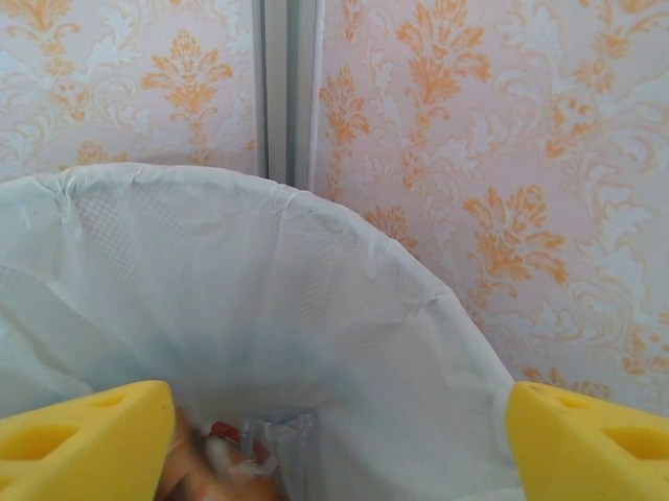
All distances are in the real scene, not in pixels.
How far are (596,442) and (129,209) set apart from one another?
20.3 cm

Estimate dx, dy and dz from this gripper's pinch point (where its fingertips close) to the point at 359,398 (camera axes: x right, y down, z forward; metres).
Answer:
(0.010, 0.045, 0.122)

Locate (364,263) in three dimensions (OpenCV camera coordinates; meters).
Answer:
(0.011, 0.007, 0.183)

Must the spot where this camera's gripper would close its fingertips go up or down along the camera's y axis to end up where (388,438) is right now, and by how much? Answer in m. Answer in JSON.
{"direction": "down", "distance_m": 0.055}

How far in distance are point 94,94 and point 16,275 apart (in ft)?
0.41

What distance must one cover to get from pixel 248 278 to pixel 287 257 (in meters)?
0.03

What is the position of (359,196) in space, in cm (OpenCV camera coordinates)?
(1.4, -3.6, 29.1)

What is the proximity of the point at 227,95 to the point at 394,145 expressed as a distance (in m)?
0.14

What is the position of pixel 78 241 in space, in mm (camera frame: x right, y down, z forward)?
(-126, -3, 196)

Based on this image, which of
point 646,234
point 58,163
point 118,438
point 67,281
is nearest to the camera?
point 118,438

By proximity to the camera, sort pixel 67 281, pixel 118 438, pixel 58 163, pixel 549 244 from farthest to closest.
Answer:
1. pixel 58 163
2. pixel 67 281
3. pixel 549 244
4. pixel 118 438

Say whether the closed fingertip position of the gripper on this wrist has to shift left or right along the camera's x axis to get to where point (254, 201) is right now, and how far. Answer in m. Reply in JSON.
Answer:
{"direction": "left", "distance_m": 0.042}

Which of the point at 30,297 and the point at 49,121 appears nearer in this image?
the point at 30,297

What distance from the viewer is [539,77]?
15.4 centimetres

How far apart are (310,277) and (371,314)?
0.04m

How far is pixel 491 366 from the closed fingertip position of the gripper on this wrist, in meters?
0.07

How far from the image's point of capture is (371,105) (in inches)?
9.69

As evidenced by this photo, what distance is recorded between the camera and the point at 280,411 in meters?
0.28

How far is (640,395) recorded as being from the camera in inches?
6.37

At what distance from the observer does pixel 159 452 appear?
8.9cm

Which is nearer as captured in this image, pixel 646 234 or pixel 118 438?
pixel 118 438

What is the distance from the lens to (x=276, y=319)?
23.8 cm

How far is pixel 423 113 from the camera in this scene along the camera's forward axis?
0.21m

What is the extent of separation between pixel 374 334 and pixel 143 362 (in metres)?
0.15

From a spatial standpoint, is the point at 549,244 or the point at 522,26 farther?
the point at 549,244

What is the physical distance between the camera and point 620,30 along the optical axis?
0.419 ft

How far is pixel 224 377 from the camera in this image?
276 mm
